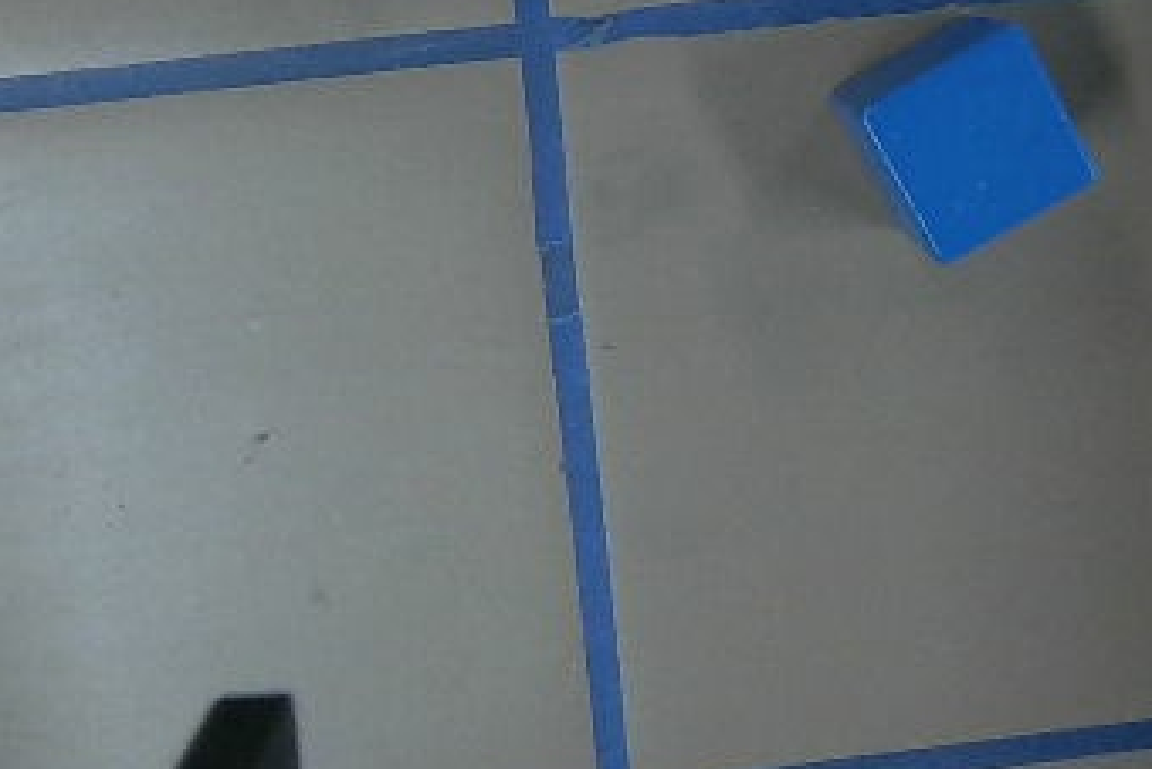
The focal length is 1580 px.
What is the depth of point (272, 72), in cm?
45.4
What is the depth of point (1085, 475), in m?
0.484
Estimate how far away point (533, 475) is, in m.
0.474
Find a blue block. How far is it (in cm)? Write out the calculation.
Location: (963, 133)
Edges: (882, 182), (1051, 88)
Apparent span = sqrt((1051 - 882)^2 + (182 - 88)^2) = 193 px
True span ≈ 5.1 cm
Distance = focal length * true span / apparent span = 1580 * 5.1 / 193 = 41.8 cm
